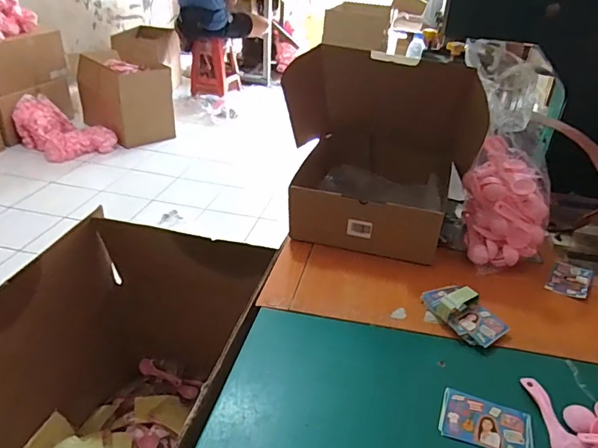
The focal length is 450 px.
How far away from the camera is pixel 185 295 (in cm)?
115.9

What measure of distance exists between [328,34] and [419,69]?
6.553ft

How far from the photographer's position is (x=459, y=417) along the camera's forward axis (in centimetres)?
50.1

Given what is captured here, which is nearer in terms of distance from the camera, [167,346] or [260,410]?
[260,410]

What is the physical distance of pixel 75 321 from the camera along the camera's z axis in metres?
0.86

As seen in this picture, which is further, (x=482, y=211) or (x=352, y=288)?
(x=482, y=211)

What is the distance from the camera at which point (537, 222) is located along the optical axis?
29.04 inches

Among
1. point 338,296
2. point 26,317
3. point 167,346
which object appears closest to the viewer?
point 338,296

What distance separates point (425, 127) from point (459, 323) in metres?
0.45

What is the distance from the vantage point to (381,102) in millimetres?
896

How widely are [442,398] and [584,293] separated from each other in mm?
340

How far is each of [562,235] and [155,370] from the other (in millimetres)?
922

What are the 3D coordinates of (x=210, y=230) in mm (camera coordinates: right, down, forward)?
(-435, 34, 2292)

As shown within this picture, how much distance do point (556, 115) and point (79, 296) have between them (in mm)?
1067

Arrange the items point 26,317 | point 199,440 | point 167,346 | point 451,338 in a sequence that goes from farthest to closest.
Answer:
point 167,346
point 26,317
point 451,338
point 199,440

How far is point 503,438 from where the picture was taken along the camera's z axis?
477 mm

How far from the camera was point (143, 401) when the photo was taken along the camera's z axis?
968 mm

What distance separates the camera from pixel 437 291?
0.66 metres

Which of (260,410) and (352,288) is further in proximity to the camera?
(352,288)

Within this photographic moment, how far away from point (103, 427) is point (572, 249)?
969 millimetres

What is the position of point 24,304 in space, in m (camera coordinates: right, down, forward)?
(-0.420, 0.124, 0.735)

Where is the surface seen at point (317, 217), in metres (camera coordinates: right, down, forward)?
(0.031, -0.011, 0.761)

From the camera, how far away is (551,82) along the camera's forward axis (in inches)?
39.86
